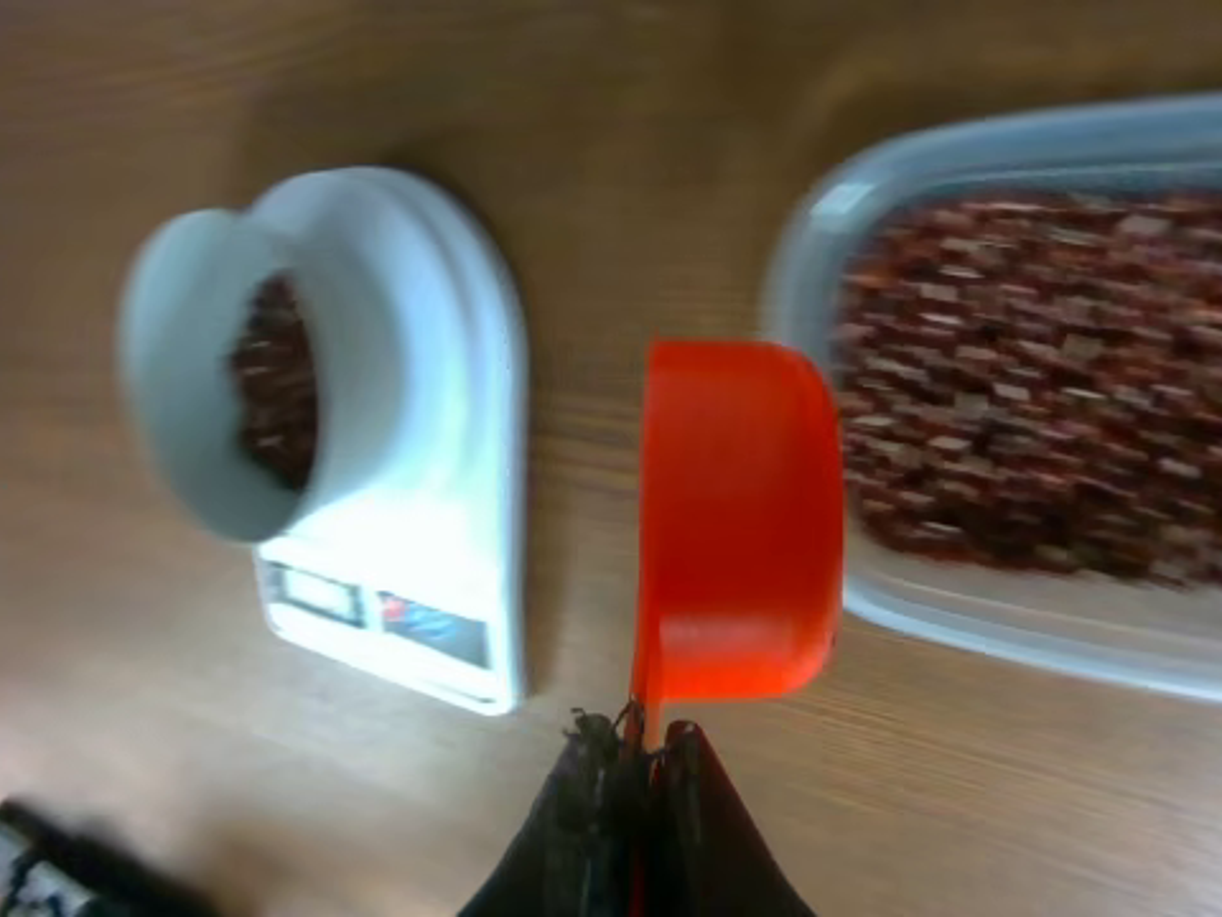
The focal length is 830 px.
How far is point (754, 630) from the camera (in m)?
0.099
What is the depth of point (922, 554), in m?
0.213
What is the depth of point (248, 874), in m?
0.495
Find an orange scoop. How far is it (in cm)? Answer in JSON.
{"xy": [742, 441], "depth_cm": 10.2}
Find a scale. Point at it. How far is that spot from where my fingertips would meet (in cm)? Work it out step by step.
Where the fingertips would meet: at (650, 761), depth ~ 9.5 cm
Scale: at (385, 548), depth ~ 35.6 cm
Forward = object depth - fingertip depth = 35.6 - 9.5 = 26.1 cm
Right of the fingertips ~ -11.5 cm
Down from the fingertips ~ 0.5 cm
Distance = sqrt(forward**2 + right**2 + down**2) = sqrt(26.1**2 + (-11.5)**2 + 0.5**2) = 28.5 cm
